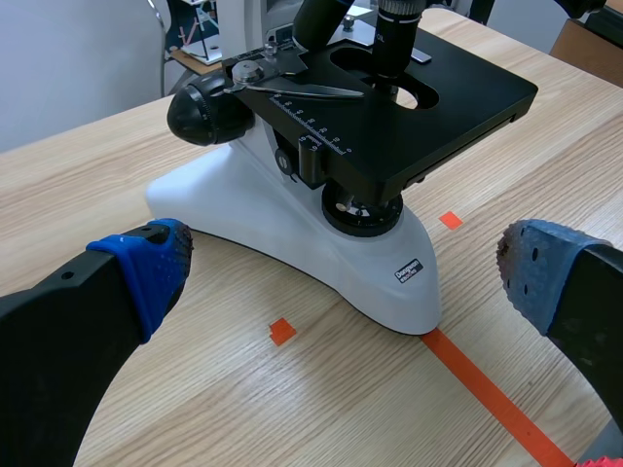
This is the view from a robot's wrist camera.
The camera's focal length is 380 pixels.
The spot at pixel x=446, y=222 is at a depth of 16.0 in.
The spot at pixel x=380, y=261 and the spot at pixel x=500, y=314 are 5.3 in apart.
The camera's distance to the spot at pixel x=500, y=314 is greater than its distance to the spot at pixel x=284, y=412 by 2.2 in.
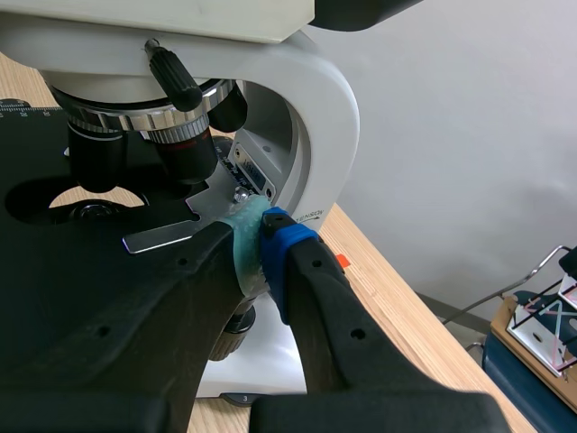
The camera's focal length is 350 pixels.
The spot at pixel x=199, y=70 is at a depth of 4.6 in.
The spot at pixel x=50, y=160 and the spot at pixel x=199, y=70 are 3.9 in apart.
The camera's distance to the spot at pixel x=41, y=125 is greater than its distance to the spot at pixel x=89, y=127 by 2.0 in.
